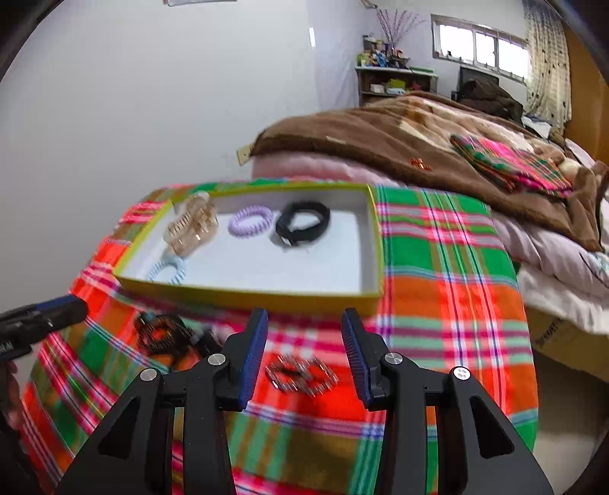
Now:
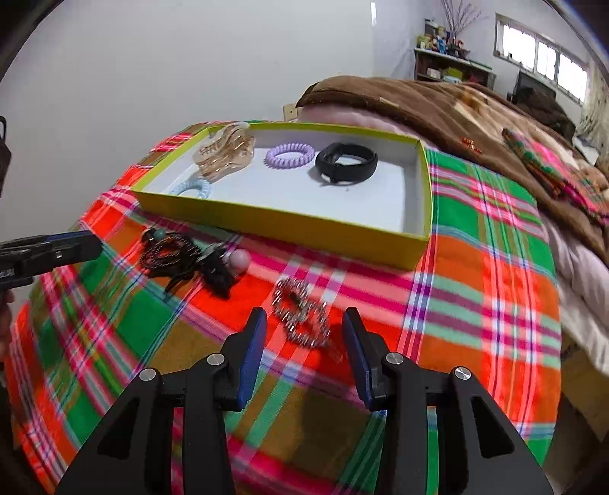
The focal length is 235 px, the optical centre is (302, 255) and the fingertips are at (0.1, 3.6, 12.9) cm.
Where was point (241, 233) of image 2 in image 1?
[222, 308]
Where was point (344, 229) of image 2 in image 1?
[308, 299]
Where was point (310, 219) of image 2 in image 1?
[278, 295]
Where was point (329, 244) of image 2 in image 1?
[299, 308]
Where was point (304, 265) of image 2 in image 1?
[281, 330]
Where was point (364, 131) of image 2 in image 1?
[315, 186]
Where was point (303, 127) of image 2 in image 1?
[259, 189]
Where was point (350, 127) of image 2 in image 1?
[302, 183]
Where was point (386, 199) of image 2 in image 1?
[344, 253]
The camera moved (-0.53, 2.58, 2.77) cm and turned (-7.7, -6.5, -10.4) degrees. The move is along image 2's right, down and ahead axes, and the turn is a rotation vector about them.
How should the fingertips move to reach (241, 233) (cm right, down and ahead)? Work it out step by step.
Same point in image 1: (222, 308)
Lens distortion: too large to triangulate
Depth by eye ~ 18.1 cm
Right of the camera = (x - centre x) * depth / focal length = (241 - 302) * 18.1 / 235 = -4.7 cm
Down from the camera = (y - centre y) * depth / focal length = (233 - 255) * 18.1 / 235 = -1.7 cm
Offset = (right, down, depth) - fingertips = (-4.7, -1.7, 18.1) - (0.1, 3.6, 12.9) = (-4.8, -5.3, 5.2) cm
Between the fingers? no
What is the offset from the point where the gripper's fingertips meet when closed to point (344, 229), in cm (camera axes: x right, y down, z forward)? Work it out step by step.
Same point in image 1: (308, 299)
Lens distortion: small
Corrected for the turn = (308, 299) rotated by (7.7, 6.5, 10.4) degrees = (329, 270)
Shift in y = 270 - 229 = 41 px
Pixels from centre = 270 - 255 = 15 px
Depth = (focal length * move down - pixels from centre * move ahead) / shift = (235 * 2.58 - 15 * 2.77) / 41 = (606.3 - 41.55) / 41 = 564.75 / 41 = 13.8 cm
Right of the camera = (x - centre x) * depth / focal length = (344 - 302) * 13.8 / 235 = 2.5 cm
Down from the camera = (y - centre y) * depth / focal length = (229 - 255) * 13.8 / 235 = -1.5 cm
Offset = (right, down, depth) - fingertips = (2.5, -1.5, 13.8) - (0.1, 3.6, 12.9) = (2.4, -5.1, 0.9) cm
Between the fingers? no
